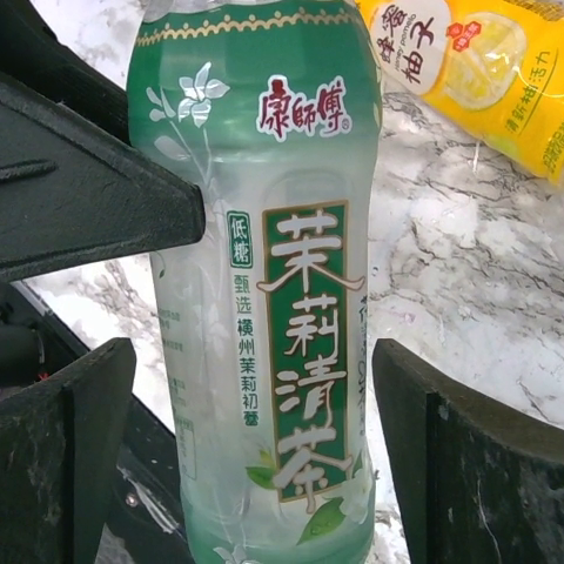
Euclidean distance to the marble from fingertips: 19.6 centimeters
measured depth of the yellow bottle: 21.6 centimeters
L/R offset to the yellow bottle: right 12.6 centimeters
